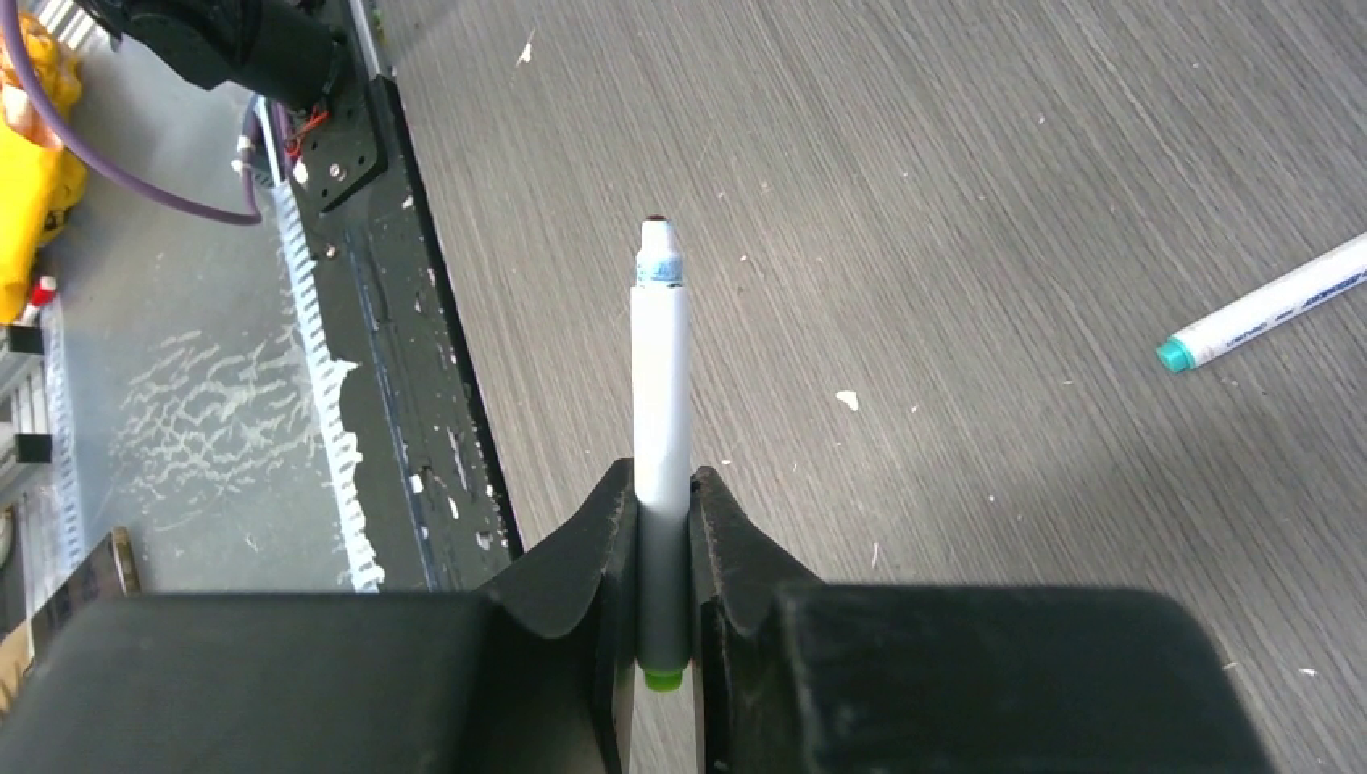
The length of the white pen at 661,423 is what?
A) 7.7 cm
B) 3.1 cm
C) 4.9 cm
A
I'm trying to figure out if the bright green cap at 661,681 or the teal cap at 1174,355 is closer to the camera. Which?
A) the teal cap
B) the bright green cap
B
